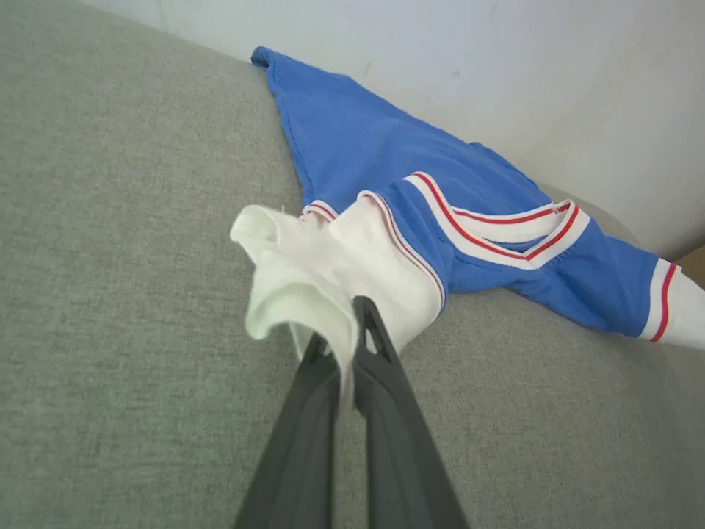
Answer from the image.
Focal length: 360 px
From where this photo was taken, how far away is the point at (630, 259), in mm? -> ~294 mm
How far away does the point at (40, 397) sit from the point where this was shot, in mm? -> ~134 mm
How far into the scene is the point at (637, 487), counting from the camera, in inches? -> ~10.0 in
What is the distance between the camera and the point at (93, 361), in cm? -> ~14.6 cm
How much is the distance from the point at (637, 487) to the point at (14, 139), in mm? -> ~451 mm
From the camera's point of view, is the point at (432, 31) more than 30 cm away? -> yes
